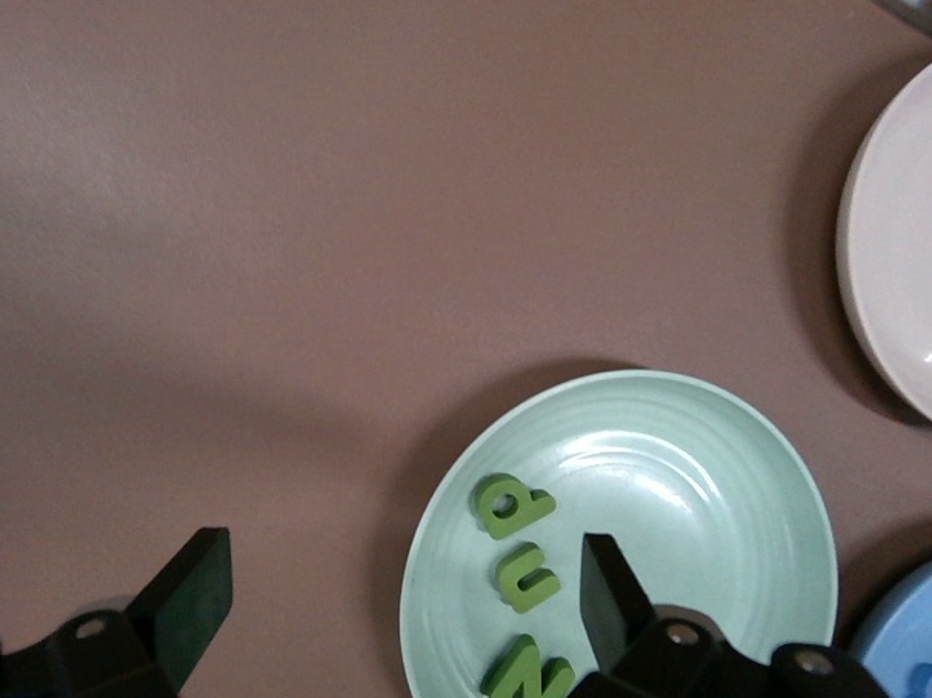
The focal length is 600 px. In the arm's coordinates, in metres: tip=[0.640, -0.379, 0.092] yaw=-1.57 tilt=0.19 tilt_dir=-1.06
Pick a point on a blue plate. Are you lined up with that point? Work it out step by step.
Blue plate: pixel (892, 644)
Spot straight below the gripper: (383, 479)
Offset right in the picture ≈ 0.246 m
Offset up in the picture ≈ -0.093 m
Picture right, in the arm's axes = (cos(yaw), sin(yaw)) = (cos(-1.57), sin(-1.57)) = (0.001, -1.000)
Picture up, in the arm's axes = (-sin(yaw), cos(yaw)) = (1.000, 0.001)
Move = offset right × picture right + offset up × picture up = 0.246 × (0.001, -1.000) + (-0.093) × (1.000, 0.001) = (-0.093, -0.246) m
Target = tip + move = (0.640, -0.379) + (-0.093, -0.246) = (0.547, -0.625) m
Distance to move = √((-0.093)² + (-0.246)²) = 0.263 m
Lined up (within 0.02 m)? 0.263 ≥ 0.02, so no
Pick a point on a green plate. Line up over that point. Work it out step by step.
Green plate: pixel (649, 458)
Spot straight below the gripper: (383, 479)
Offset right in the picture ≈ 0.122 m
Offset up in the picture ≈ 0.004 m
Picture right, in the arm's axes = (cos(yaw), sin(yaw)) = (cos(-1.57), sin(-1.57)) = (0.001, -1.000)
Picture up, in the arm's axes = (-sin(yaw), cos(yaw)) = (1.000, 0.001)
Move = offset right × picture right + offset up × picture up = 0.122 × (0.001, -1.000) + 0.004 × (1.000, 0.001) = (0.004, -0.122) m
Target = tip + move = (0.640, -0.379) + (0.004, -0.122) = (0.644, -0.501) m
Distance to move = √(0.004² + (-0.122)²) = 0.122 m
Lined up to begin with (within 0.02 m)? 0.122 ≥ 0.02, so no
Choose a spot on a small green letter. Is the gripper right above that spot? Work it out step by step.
Small green letter: pixel (506, 506)
Spot straight below the gripper: (383, 479)
Offset right in the picture ≈ 0.054 m
Offset up in the picture ≈ -0.014 m
Picture right, in the arm's axes = (cos(yaw), sin(yaw)) = (cos(-1.57), sin(-1.57)) = (0.001, -1.000)
Picture up, in the arm's axes = (-sin(yaw), cos(yaw)) = (1.000, 0.001)
Move = offset right × picture right + offset up × picture up = 0.054 × (0.001, -1.000) + (-0.014) × (1.000, 0.001) = (-0.014, -0.054) m
Target = tip + move = (0.640, -0.379) + (-0.014, -0.054) = (0.626, -0.433) m
Distance to move = √((-0.014)² + (-0.054)²) = 0.056 m
Lined up (within 0.02 m)? 0.056 ≥ 0.02, so no
